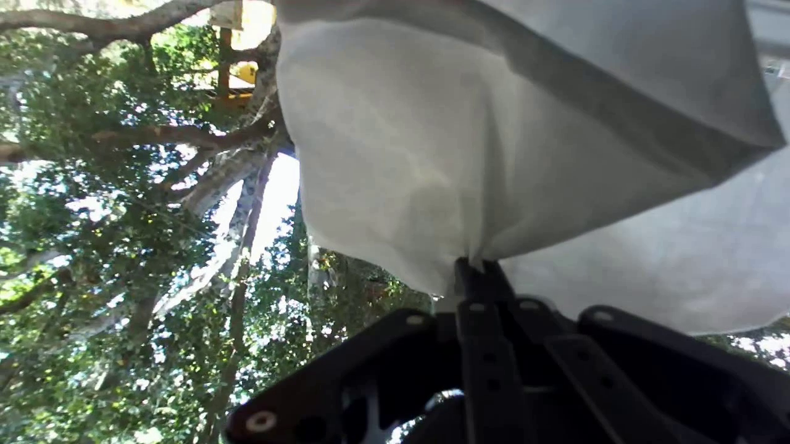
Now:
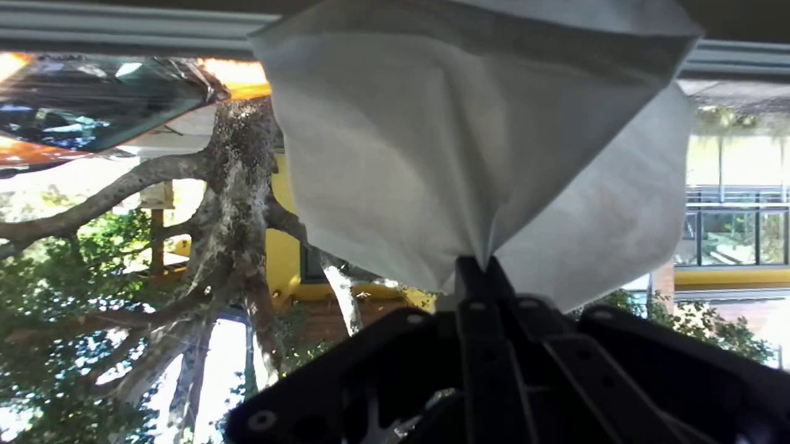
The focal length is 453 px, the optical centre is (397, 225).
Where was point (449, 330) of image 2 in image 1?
on the gripper
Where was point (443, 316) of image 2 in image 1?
on the gripper
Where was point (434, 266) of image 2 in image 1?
moved
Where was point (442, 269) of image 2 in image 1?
moved
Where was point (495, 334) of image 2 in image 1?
on the gripper
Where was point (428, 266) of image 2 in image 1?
moved
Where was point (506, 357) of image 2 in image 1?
on the gripper
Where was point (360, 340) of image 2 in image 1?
on the gripper
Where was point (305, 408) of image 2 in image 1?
on the gripper
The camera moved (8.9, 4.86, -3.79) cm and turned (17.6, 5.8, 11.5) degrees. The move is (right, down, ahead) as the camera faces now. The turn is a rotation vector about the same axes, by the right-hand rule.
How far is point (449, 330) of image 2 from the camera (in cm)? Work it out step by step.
Match in image 1: it moves with the camera, so can't triangulate
Depth ≈ 12.5 cm
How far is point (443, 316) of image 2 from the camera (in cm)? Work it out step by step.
Match in image 1: it moves with the camera, so can't triangulate
Depth ≈ 13.1 cm
